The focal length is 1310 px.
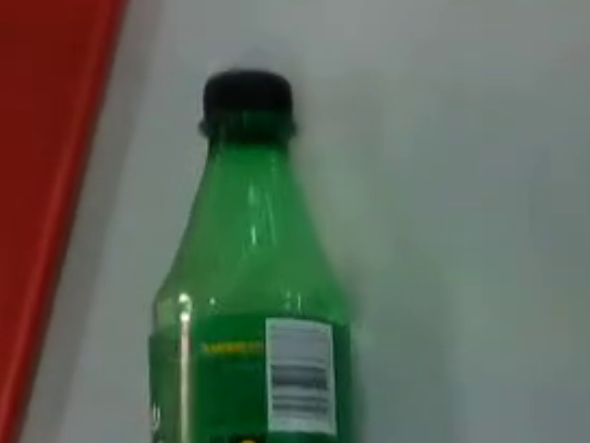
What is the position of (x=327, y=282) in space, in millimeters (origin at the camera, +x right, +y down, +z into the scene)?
(10, 18, 404)

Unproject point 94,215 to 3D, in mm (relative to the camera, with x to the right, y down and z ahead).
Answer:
(-69, -2, 465)

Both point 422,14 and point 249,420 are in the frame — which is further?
point 422,14

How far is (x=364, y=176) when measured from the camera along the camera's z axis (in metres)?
0.46

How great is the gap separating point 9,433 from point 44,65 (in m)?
0.13

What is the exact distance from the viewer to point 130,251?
45.9 cm

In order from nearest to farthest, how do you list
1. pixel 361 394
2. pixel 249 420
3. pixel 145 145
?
pixel 249 420 < pixel 361 394 < pixel 145 145

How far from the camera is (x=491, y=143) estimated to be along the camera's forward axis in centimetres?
45.3

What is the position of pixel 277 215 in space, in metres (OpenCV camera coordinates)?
(-0.005, -0.002, 0.411)

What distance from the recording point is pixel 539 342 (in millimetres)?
429

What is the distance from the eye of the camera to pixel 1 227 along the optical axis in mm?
465

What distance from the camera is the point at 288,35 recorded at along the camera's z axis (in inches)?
18.76

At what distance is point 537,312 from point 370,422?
0.07m

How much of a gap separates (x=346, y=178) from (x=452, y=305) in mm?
58

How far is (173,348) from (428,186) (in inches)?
4.45

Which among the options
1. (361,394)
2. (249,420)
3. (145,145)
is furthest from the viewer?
(145,145)

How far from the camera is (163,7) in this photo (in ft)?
1.60

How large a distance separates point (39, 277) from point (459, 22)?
0.17 m

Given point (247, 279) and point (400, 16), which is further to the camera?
point (400, 16)

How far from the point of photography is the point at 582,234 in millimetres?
439

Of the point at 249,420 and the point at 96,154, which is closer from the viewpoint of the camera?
the point at 249,420

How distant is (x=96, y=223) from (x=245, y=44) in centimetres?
8.2

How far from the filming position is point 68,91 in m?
0.48
